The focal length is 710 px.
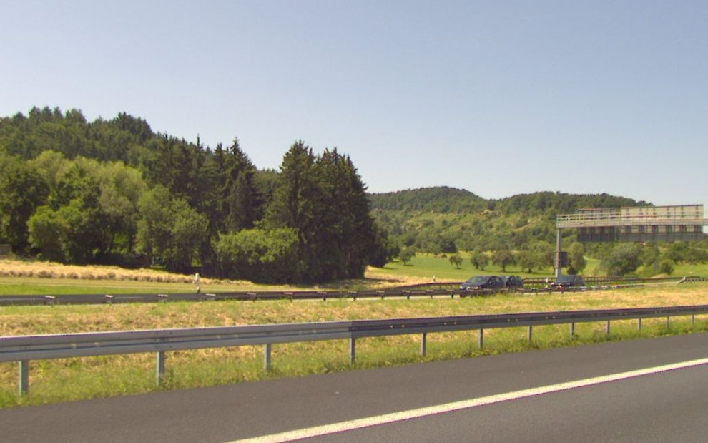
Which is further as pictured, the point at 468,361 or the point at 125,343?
the point at 468,361

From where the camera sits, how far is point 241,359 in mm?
13343

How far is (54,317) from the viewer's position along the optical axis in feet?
42.7

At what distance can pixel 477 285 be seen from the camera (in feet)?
144

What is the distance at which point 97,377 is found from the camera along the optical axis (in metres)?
10.2

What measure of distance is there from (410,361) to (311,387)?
378 cm

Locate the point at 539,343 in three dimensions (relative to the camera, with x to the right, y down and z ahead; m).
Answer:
(4.18, 2.71, 16.54)

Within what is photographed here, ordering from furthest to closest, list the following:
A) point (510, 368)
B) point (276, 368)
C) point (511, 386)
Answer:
point (510, 368)
point (276, 368)
point (511, 386)

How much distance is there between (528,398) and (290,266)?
70988 millimetres

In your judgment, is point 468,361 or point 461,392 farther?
point 468,361

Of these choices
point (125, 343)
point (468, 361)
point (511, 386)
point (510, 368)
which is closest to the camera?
point (125, 343)

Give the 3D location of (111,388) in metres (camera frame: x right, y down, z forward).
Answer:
(-3.21, 2.13, 8.98)

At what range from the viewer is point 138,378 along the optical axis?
31.8 ft

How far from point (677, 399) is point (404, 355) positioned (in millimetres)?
5226

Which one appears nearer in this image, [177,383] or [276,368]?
[177,383]

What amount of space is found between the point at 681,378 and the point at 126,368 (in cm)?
891

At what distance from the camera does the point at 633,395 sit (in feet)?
30.5

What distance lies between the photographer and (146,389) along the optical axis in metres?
9.26

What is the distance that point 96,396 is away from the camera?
28.7 ft

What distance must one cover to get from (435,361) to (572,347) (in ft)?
15.4

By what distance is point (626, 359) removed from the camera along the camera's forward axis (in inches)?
544

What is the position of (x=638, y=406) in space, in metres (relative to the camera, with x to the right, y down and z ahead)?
(3.30, 2.09, 8.55)

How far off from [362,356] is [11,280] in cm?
4501
